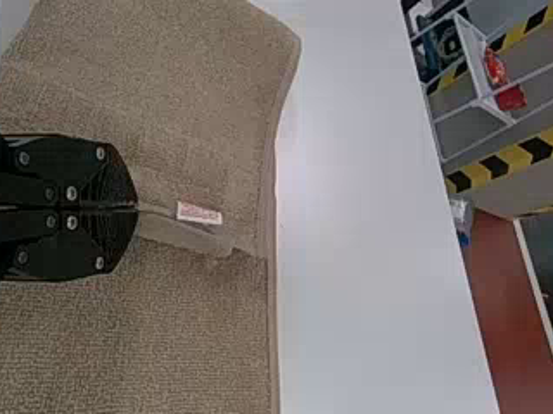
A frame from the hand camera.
Query: Give me the depth of the point at column 517, row 159. [centimeters] A rough figure will do. Reply in plain English.
Result: The point at column 517, row 159 is at a depth of 184 cm.
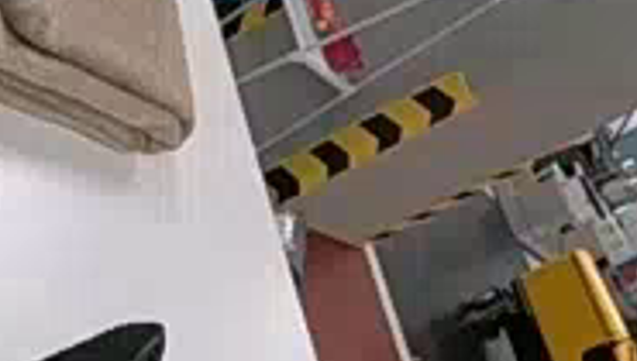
Query: Give me the depth of the point at column 590, row 63. [centimeters] A rough figure will do. Reply in plain English.
Result: The point at column 590, row 63 is at a depth of 229 cm.
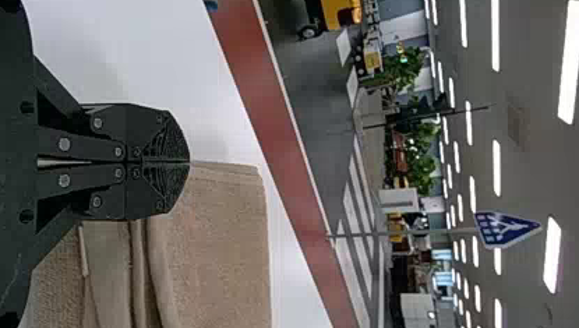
Query: Give me the depth of the point at column 314, row 120. [centimeters] A rough figure will do. Reply in plain English.
Result: The point at column 314, row 120 is at a depth of 388 cm.
